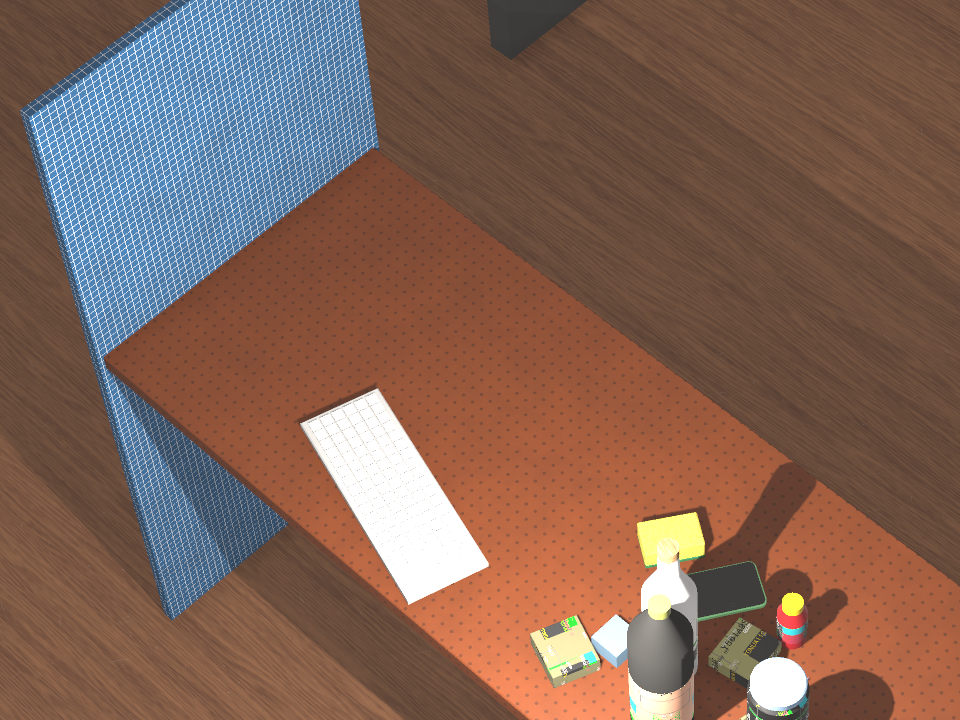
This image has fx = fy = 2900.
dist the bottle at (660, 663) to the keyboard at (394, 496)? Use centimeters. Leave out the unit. 61
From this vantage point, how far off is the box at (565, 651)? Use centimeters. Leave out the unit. 404
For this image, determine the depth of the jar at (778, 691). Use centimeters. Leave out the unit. 384
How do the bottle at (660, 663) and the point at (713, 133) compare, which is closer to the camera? bottle at (660, 663)
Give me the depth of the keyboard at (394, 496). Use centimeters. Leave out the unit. 423
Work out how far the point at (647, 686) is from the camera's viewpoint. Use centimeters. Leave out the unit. 384
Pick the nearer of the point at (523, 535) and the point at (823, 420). point at (523, 535)
